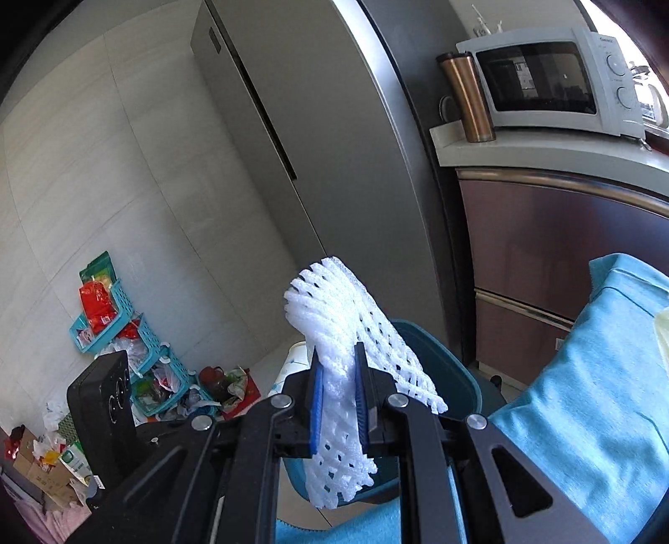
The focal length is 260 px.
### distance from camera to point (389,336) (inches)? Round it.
~5 in.

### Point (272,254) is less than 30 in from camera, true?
No.

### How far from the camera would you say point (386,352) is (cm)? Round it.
~13 cm.

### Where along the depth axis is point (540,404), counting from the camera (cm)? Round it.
~12 cm.

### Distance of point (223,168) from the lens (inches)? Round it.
~42 in.

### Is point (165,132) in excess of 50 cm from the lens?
Yes.

